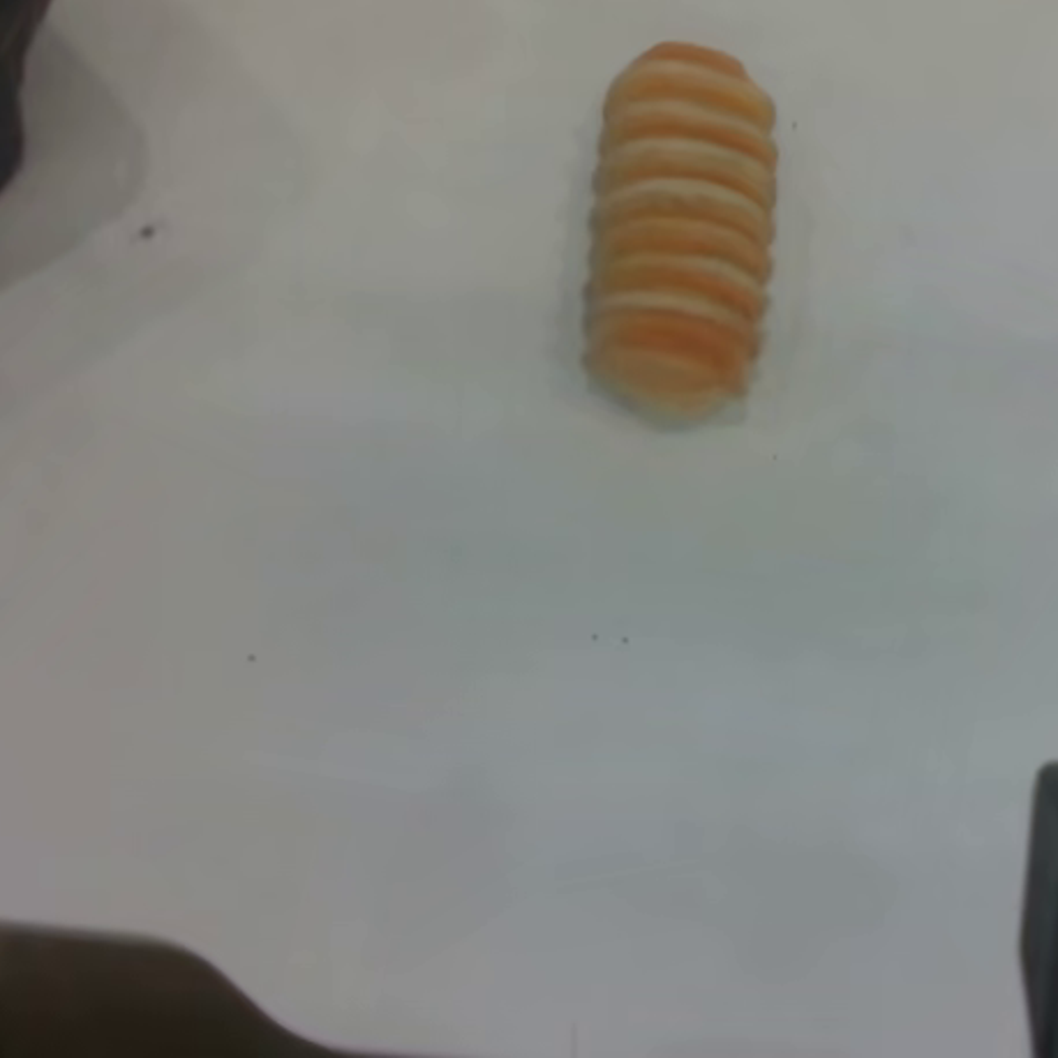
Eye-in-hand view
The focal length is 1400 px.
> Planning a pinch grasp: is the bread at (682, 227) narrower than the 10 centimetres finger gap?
yes
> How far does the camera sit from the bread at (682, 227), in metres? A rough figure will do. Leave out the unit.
0.46
